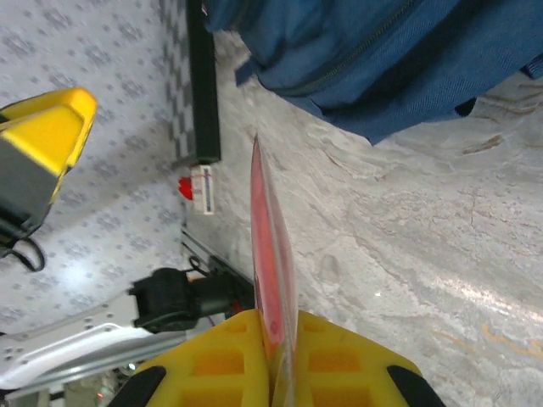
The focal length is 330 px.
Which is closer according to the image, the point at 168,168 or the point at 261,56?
the point at 261,56

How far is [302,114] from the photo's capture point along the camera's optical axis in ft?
1.16

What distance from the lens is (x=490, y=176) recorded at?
0.20 metres

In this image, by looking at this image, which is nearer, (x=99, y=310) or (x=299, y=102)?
(x=299, y=102)

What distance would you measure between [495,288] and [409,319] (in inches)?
2.92

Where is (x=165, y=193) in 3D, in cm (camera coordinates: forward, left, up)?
(78.1, 25.2, 2.4)

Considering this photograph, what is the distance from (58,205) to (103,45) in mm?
341

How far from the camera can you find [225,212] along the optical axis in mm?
564

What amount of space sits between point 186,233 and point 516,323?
0.68 m

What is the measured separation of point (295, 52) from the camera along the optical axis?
0.18 m

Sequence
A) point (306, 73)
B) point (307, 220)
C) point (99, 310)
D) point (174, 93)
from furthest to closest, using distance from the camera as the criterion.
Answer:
point (174, 93) > point (99, 310) > point (307, 220) > point (306, 73)

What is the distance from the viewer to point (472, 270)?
0.21m

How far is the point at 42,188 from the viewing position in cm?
19.8

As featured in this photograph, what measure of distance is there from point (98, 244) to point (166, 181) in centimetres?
20.3

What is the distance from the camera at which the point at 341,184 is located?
31.0 cm

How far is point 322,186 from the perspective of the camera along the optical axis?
13.15 inches

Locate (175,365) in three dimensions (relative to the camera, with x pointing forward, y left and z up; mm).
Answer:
(64, 19, -32)
